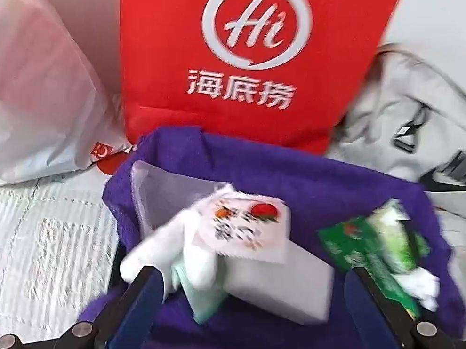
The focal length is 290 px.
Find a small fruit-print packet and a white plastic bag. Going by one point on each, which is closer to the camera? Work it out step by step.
Small fruit-print packet: pixel (239, 225), depth ≈ 20.3 cm
White plastic bag: pixel (14, 130), depth ≈ 16.3 cm
Comparison: 16.3 < 20.3
Closer: white plastic bag
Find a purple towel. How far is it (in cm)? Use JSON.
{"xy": [323, 191], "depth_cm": 31.8}
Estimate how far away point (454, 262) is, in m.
0.319
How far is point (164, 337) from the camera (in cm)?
18.6
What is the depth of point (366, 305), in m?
0.089
